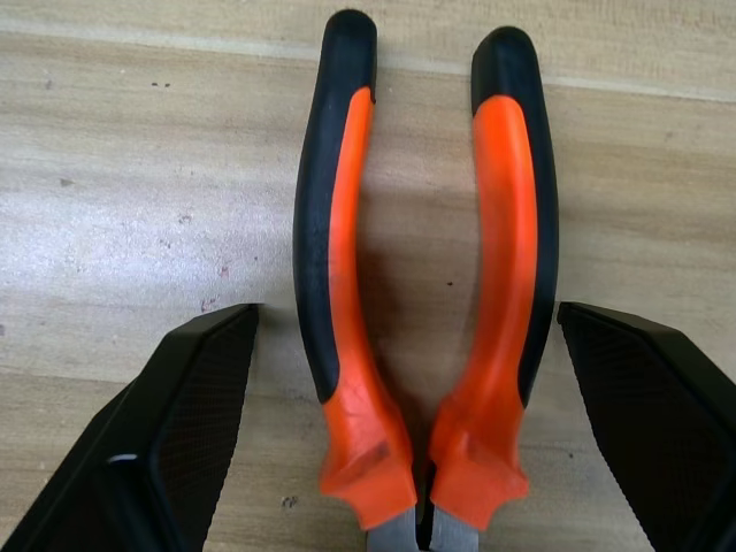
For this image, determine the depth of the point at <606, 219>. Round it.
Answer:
Approximately 11 centimetres.
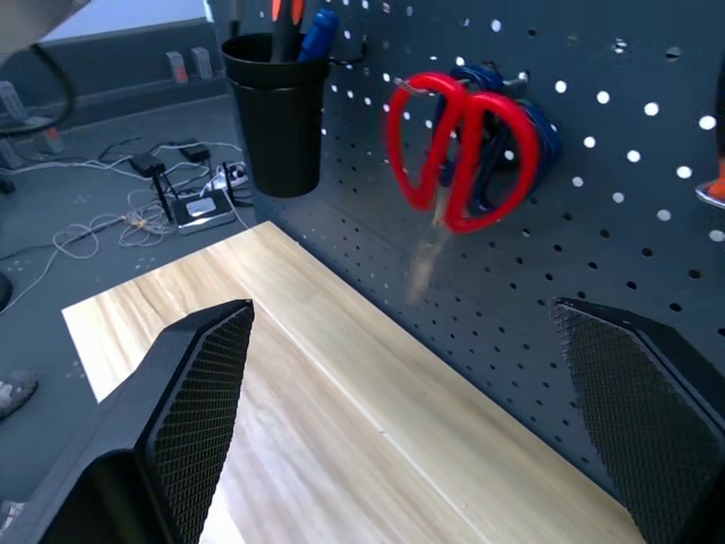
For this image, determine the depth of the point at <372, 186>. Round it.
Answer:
Approximately 42 centimetres.
